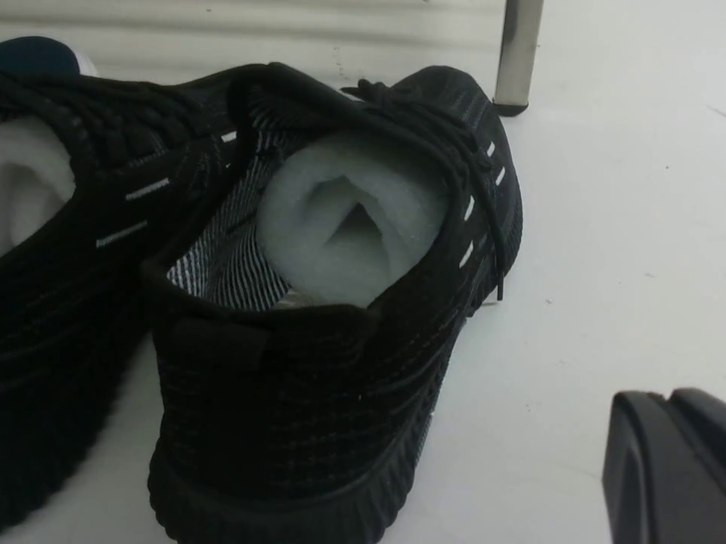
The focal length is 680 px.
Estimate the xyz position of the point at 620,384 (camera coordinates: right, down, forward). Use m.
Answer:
(0.099, 0.043, 0.263)

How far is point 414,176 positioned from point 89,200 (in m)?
0.101

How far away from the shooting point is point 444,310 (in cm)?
20.0

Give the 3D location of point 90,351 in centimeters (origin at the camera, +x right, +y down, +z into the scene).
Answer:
(-9.2, 2.7, 23.3)

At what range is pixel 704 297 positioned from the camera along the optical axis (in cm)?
29.6

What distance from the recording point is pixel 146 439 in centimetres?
25.1

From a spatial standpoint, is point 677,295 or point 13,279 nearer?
point 13,279

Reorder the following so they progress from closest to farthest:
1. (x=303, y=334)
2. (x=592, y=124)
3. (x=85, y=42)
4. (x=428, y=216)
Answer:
(x=303, y=334) < (x=428, y=216) < (x=592, y=124) < (x=85, y=42)

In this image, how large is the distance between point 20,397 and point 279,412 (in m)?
0.091

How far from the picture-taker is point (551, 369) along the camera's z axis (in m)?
0.269

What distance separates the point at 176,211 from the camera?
249mm

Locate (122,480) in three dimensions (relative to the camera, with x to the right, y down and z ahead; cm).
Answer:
(-8.3, 7.2, 23.9)

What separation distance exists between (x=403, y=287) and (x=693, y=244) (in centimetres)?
20.0

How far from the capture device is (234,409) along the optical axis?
17.0 cm

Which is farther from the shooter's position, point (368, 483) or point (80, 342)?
point (80, 342)

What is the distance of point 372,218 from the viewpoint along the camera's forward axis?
255 millimetres

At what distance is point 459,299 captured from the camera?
8.40 inches

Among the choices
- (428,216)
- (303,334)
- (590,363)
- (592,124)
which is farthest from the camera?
(592,124)

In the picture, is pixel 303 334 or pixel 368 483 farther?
pixel 368 483

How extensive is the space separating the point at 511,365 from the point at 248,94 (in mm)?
144

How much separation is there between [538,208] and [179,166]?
180mm

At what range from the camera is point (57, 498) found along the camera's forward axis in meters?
0.234

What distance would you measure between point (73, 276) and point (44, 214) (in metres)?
0.041
